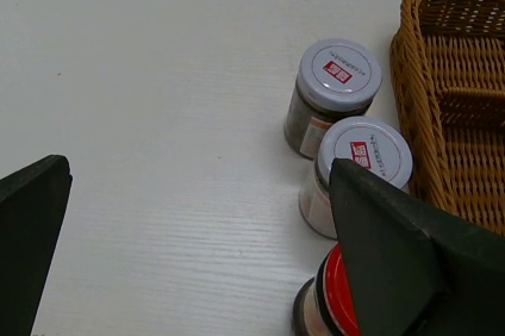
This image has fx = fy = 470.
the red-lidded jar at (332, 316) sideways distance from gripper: Right: 64 millimeters
